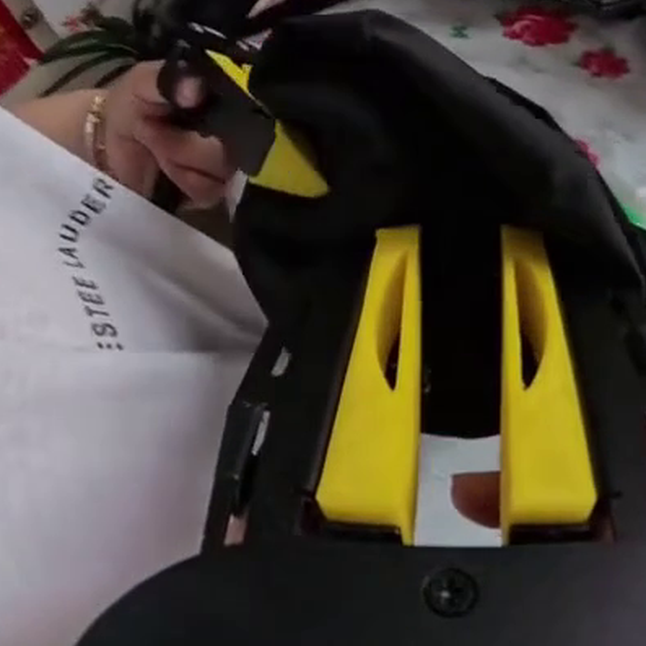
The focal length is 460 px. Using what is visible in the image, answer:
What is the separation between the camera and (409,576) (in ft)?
0.17

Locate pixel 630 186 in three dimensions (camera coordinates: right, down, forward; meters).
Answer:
(0.355, -0.151, 0.433)

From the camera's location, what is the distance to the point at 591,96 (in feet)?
1.67

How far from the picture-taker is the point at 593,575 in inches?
1.78

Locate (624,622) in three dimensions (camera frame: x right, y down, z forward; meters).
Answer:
(0.032, 0.037, 0.040)

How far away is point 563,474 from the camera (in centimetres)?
6.1

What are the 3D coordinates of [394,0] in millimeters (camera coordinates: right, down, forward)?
(124, -669, 797)

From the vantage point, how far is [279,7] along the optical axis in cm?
85.8

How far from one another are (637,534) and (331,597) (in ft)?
0.14

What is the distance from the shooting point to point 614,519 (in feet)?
0.18

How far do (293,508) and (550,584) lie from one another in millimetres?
37

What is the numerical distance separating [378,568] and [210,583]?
2.2 cm

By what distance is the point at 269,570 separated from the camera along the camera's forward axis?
5.6 centimetres

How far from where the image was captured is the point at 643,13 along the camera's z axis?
0.53 metres

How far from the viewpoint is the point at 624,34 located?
0.53 m
